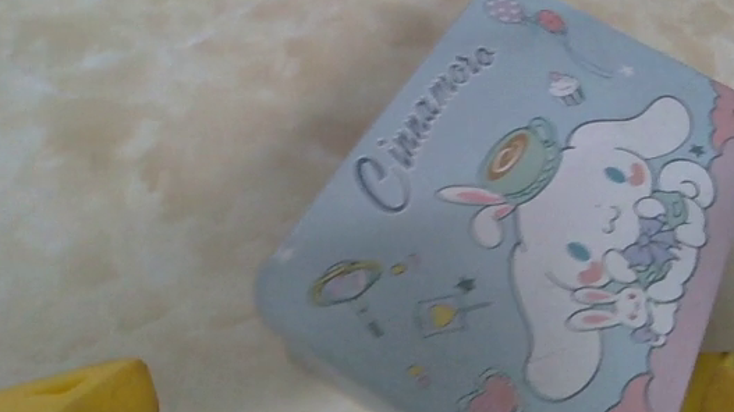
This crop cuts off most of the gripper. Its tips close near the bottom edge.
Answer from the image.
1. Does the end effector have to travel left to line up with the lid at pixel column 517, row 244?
No
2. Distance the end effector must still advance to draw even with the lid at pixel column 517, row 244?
Estimated 3.3 inches.
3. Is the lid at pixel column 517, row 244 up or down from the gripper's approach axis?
Move down.
